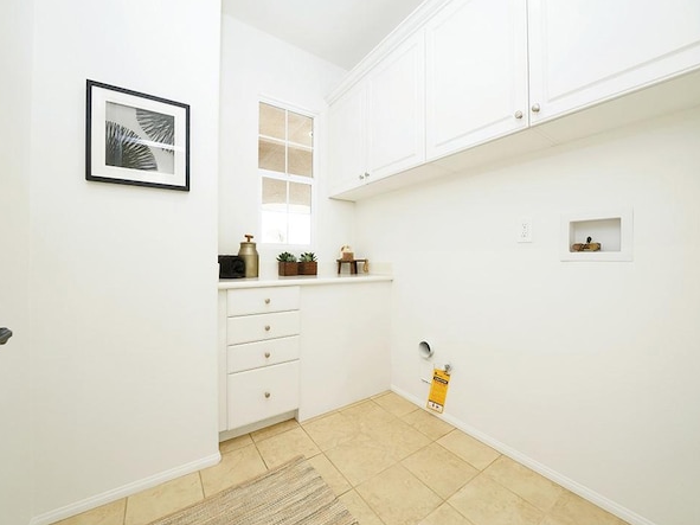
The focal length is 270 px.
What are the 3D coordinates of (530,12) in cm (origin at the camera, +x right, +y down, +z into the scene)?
(75, -104, 113)

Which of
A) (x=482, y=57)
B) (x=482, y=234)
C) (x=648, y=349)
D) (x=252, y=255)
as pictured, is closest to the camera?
(x=648, y=349)

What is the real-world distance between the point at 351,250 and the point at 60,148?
184cm

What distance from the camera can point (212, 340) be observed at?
4.69 feet

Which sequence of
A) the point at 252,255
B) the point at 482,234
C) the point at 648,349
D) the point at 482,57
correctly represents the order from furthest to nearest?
the point at 252,255 > the point at 482,234 > the point at 482,57 > the point at 648,349

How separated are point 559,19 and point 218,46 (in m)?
1.54

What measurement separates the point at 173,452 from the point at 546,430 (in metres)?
1.83

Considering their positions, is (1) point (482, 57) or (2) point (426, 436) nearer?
(1) point (482, 57)

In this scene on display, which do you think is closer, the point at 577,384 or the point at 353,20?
the point at 577,384

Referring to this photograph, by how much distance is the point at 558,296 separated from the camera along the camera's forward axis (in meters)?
1.32

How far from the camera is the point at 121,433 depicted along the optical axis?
48.8 inches

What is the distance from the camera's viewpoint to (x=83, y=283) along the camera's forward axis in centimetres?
117

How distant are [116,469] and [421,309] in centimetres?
182

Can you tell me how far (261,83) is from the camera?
2149mm

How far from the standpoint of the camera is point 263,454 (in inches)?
59.0

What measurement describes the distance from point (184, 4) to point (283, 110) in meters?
0.99

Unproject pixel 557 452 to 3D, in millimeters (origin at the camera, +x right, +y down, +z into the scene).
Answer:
(1001, 913, 1324)

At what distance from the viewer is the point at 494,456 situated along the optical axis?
1.49 metres

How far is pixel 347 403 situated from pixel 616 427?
1445 millimetres

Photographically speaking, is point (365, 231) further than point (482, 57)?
Yes

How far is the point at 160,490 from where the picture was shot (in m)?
1.28

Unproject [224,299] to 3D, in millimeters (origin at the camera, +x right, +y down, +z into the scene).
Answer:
(-688, 200, 1515)

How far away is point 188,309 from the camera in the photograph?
1370 mm
